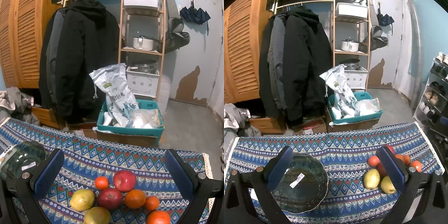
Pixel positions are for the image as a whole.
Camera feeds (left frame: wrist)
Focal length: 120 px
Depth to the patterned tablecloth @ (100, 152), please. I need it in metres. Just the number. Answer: 0.446
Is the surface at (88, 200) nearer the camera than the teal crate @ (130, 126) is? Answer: yes
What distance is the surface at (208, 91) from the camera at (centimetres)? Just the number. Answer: 134.2
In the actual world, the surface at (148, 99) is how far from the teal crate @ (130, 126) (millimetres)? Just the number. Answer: 307
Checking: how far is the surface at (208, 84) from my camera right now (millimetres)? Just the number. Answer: 1290
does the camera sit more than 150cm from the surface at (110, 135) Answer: no
